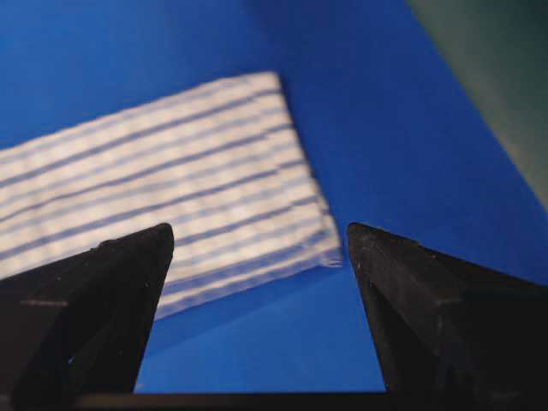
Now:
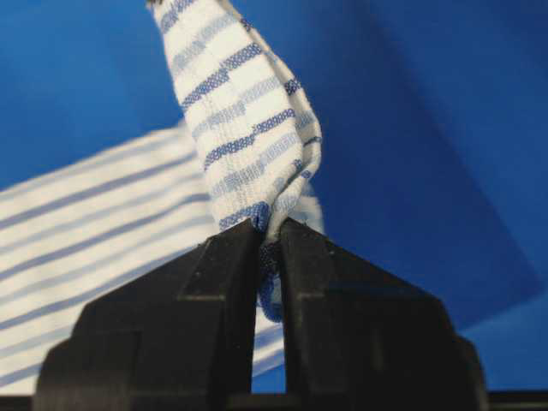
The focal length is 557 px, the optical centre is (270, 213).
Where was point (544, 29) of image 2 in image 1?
[343, 81]
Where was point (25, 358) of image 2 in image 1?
out of view
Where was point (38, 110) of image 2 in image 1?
out of view
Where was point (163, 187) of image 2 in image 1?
[18, 204]
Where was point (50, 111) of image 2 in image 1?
out of view
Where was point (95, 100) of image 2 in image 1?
out of view
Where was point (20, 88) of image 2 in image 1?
out of view
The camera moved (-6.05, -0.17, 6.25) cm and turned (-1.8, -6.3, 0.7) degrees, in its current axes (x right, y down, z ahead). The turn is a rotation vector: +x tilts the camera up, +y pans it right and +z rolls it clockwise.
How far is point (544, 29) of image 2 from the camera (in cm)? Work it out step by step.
Same point in image 1: (343, 81)
Lens distortion: small
Corrected for the turn = (343, 81) rotated by (1.8, 6.3, -0.7) degrees = (406, 58)
Shift in x = 406 - 544 = -138 px
Pixels from centre = 406 - 270 = 136 px
Depth = (focal length · move right - pixels from centre · move ahead) / shift = (557 · (-6.05) - 136 · 6.25) / (-138) = (-3369.85 - 850) / (-138) = -4219.85 / (-138) = 30.6 cm
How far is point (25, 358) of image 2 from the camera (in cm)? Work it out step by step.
Same point in image 1: out of view, so can't triangulate
Estimated depth ≈ 26.8 cm
